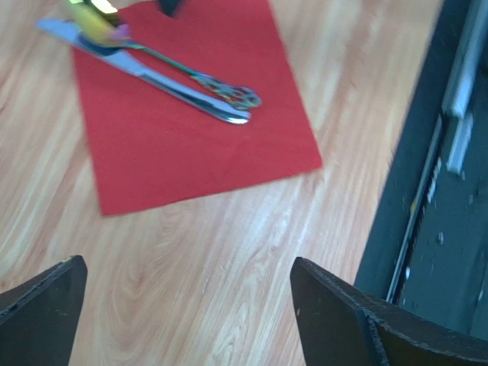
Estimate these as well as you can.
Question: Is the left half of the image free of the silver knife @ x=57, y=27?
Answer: No

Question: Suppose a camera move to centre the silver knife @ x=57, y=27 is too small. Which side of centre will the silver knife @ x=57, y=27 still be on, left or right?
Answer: Left

